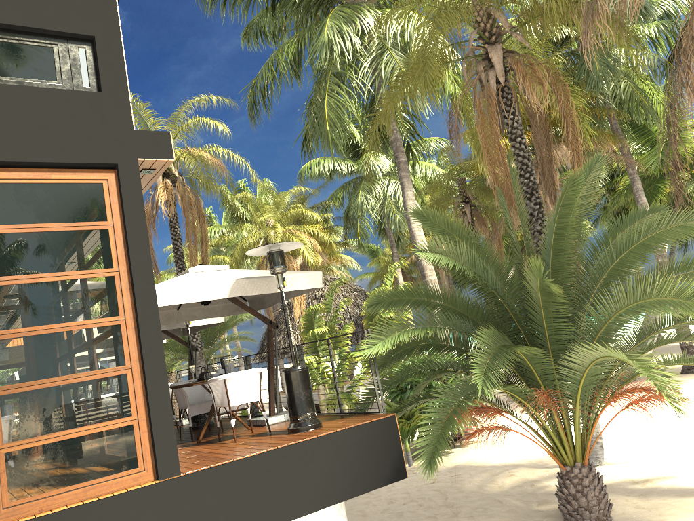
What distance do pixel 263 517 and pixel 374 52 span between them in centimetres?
1270

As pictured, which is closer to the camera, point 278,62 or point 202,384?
point 202,384

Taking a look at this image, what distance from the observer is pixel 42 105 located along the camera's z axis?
5.48m

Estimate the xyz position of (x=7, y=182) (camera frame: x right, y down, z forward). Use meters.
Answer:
(-2.96, -0.58, 5.24)

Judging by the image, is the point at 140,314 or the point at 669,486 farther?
the point at 669,486

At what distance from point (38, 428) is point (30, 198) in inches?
77.8

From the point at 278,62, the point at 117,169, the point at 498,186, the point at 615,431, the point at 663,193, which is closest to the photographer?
the point at 117,169

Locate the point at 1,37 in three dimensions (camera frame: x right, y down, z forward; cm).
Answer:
(-316, -193, 550)

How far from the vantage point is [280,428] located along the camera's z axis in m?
7.49

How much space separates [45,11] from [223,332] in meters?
17.2

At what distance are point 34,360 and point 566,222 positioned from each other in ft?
18.7

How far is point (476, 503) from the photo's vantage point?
8.87 m

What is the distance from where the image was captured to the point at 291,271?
8046 mm

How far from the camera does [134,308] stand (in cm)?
557

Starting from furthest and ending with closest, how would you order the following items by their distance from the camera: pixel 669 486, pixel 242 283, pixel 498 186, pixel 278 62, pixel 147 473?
pixel 278 62
pixel 498 186
pixel 669 486
pixel 242 283
pixel 147 473

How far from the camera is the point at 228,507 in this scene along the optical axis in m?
5.56

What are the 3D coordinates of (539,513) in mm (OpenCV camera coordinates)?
(2592, 3548, 8077)

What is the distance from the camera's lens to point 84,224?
551 centimetres

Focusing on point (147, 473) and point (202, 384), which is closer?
point (147, 473)

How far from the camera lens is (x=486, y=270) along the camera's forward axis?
764 cm

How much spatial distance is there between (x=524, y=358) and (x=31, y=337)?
17.0 ft

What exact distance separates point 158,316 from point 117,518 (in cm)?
173

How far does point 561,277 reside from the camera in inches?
293
